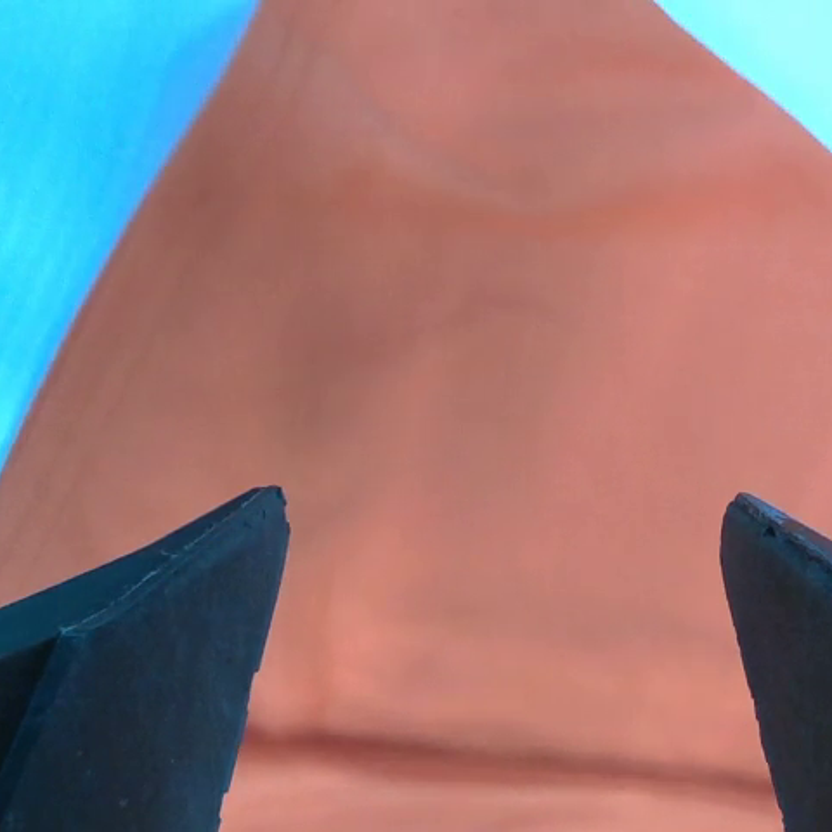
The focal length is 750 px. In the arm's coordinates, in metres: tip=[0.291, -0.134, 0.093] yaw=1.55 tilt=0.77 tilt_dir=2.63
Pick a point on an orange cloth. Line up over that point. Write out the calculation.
Orange cloth: pixel (512, 302)
Spot straight below the gripper: (384, 432)
Gap right in the picture ~ 0.040 m
Gap up in the picture ~ 0.036 m
Picture right, in the arm's axes = (cos(yaw), sin(yaw)) = (cos(1.55), sin(1.55)) = (0.021, 1.000)
Picture up, in the arm's axes = (-sin(yaw), cos(yaw)) = (-1.000, 0.021)
Move = gap right * picture right + gap up * picture up = 0.040 * (0.021, 1.000) + 0.036 * (-1.000, 0.021) = (-0.035, 0.041) m
New position = tip + move = (0.291, -0.134) + (-0.035, 0.041) = (0.256, -0.093) m
Distance to move = sqrt((-0.035)**2 + 0.041**2) = 0.054 m
Lined up to begin with (within 0.02 m)? 0.054 >= 0.02, so no
